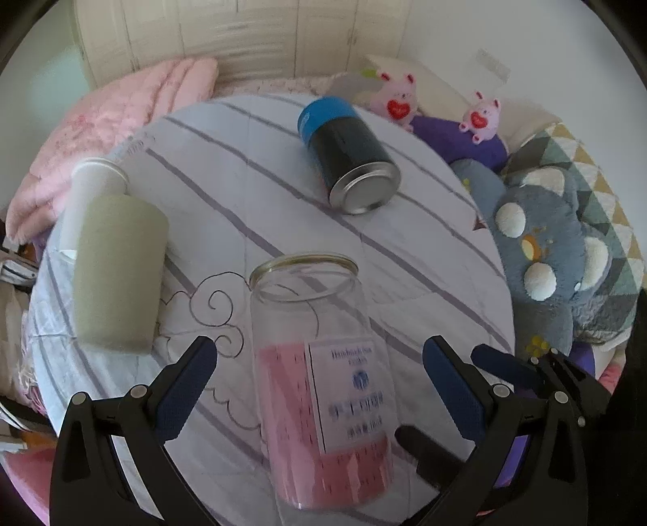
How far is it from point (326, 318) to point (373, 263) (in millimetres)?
96

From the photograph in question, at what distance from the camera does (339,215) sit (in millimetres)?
214

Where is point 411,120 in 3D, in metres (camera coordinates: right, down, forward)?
(0.228, -0.358, 0.506)

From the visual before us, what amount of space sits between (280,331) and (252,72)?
75.61 inches

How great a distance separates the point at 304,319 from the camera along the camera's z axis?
0.112m

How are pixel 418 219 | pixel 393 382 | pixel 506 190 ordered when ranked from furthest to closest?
1. pixel 506 190
2. pixel 418 219
3. pixel 393 382

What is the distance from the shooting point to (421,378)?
15.7cm

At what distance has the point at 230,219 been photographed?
20.3 cm

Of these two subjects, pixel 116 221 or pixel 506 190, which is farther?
pixel 506 190

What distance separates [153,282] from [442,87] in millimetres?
1494

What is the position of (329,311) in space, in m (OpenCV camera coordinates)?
(0.005, 0.021, 0.116)

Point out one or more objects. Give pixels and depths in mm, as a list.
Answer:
- jar (320, 389): 97 mm
- table (425, 259): 202 mm
- can (348, 158): 172 mm
- green cup (119, 275): 119 mm

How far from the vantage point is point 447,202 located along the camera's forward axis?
0.236m

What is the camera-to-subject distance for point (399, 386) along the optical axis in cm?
15.5

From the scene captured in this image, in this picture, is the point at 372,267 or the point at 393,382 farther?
the point at 372,267

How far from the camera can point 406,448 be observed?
9.4cm

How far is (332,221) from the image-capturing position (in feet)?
0.689

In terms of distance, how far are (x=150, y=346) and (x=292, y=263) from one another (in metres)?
0.118
